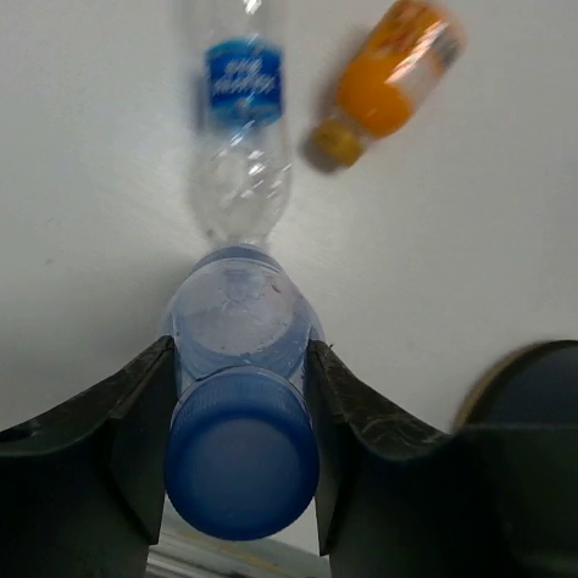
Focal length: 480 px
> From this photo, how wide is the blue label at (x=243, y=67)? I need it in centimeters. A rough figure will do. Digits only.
5
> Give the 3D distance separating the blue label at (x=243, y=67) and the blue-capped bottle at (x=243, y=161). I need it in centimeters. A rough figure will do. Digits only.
8
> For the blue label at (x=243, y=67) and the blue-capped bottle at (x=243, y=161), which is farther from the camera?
blue-capped bottle
